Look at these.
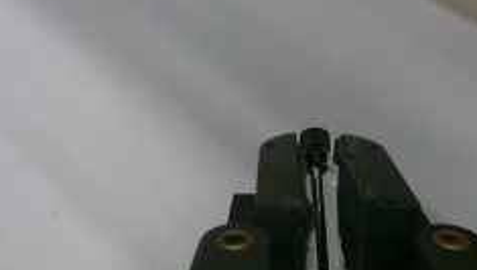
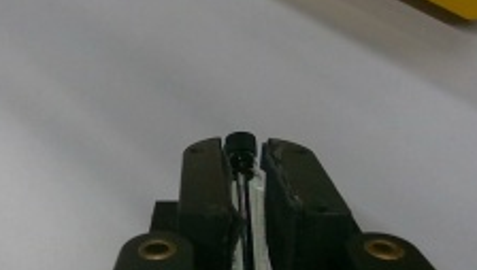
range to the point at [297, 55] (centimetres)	18.5
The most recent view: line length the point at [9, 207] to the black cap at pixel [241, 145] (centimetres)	9.2
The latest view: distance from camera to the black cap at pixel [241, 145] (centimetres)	11.0
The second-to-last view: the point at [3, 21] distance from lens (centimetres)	20.3
